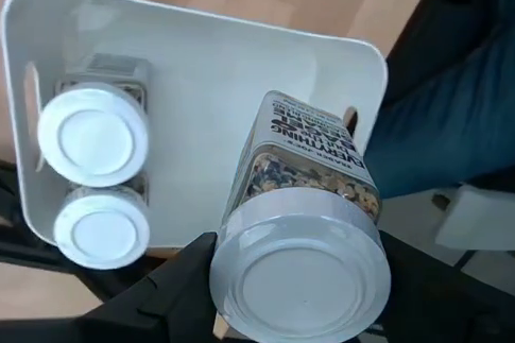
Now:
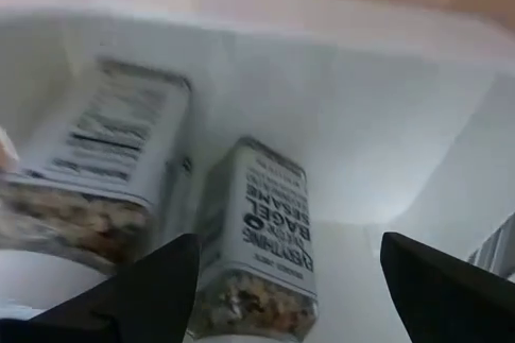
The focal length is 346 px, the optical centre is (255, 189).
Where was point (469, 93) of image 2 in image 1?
[308, 81]
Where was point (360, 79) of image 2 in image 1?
[248, 72]
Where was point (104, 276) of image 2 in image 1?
on the gripper
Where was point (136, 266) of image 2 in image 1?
on the gripper
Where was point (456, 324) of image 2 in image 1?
on the gripper
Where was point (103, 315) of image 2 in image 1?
on the gripper
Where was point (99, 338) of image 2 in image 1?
on the gripper
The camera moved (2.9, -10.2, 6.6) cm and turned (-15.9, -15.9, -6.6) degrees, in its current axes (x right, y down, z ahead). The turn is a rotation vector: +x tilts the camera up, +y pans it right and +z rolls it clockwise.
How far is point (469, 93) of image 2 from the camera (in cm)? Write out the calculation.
Match in image 1: (308, 81)
Lens distortion: small
Corrected for the turn = (308, 81) rotated by (15.9, 15.9, 6.6) degrees = (453, -41)
Shift in y = -41 - 93 = -134 px
Pixels from centre = -41 - 189 = -230 px
Depth = (focal length × move down - pixels from centre × move ahead) / shift = (346 × (-10.2) - (-230) × 6.6) / (-134) = (-3529.2 - (-1518)) / (-134) = -2011.2 / (-134) = 15.0 cm
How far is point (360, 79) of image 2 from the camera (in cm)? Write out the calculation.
Match in image 1: (248, 72)
Lens distortion: small
Corrected for the turn = (248, 72) rotated by (15.9, 15.9, 6.6) degrees = (376, -52)
Shift in y = -52 - 79 = -131 px
Pixels from centre = -52 - 189 = -241 px
Depth = (focal length × move down - pixels from centre × move ahead) / shift = (346 × (-10.2) - (-241) × 6.6) / (-131) = (-3529.2 - (-1590.6)) / (-131) = -1938.6 / (-131) = 14.8 cm
